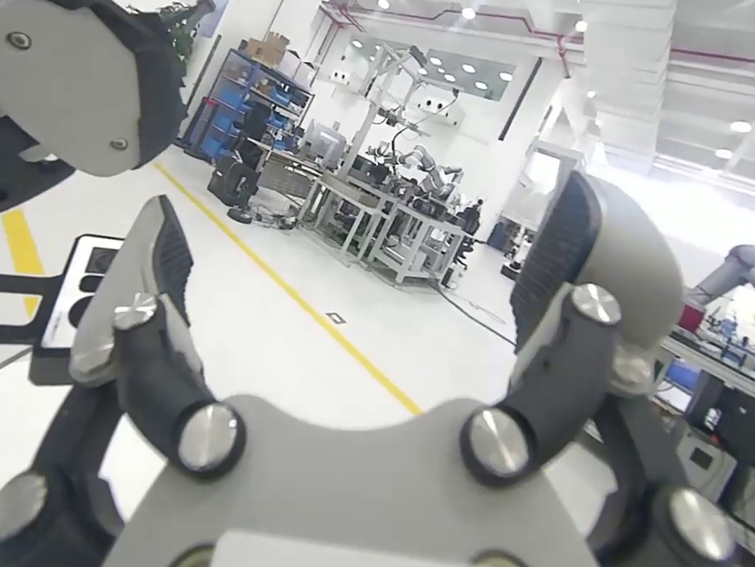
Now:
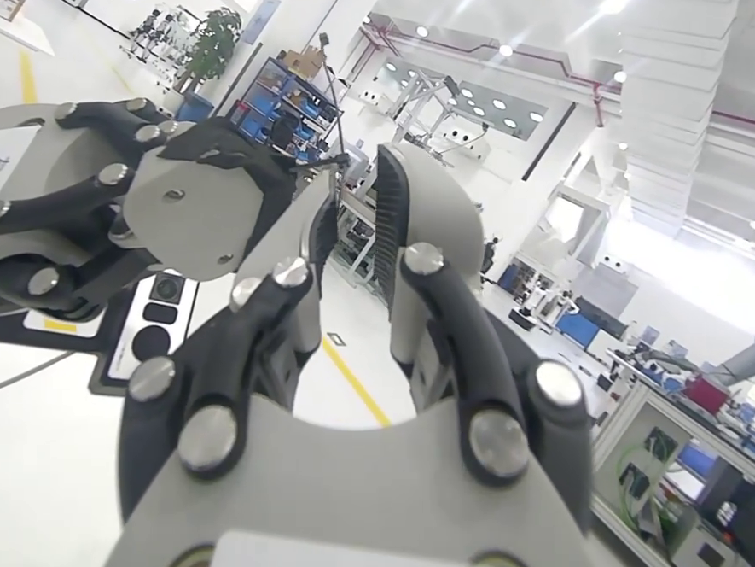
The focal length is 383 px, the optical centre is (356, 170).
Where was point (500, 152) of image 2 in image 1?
[474, 115]
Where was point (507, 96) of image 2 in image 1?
[475, 59]
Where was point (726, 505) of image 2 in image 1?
[712, 411]
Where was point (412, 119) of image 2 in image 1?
[383, 94]
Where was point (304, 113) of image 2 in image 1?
[275, 101]
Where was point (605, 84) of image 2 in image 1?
[567, 36]
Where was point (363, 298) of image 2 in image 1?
[359, 275]
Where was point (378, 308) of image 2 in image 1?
[374, 283]
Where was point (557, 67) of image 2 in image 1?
[520, 24]
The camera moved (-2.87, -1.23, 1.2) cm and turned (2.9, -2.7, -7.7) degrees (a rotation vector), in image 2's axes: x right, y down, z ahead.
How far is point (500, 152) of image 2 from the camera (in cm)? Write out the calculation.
Match in image 1: (474, 115)
Lens distortion: small
Without the rotation = (474, 115) rotated by (-2.9, 2.7, 7.7) degrees = (498, 152)
Parallax in x = 498 - 500 = -2 px, too small to triangulate
Depth ~ 1250.5 cm
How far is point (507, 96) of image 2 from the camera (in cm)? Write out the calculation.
Match in image 1: (475, 59)
Lens distortion: small
Without the rotation = (475, 59) rotated by (-2.9, 2.7, 7.7) degrees = (506, 96)
Parallax in x = 506 - 507 = -1 px, too small to triangulate
Depth ~ 1263.1 cm
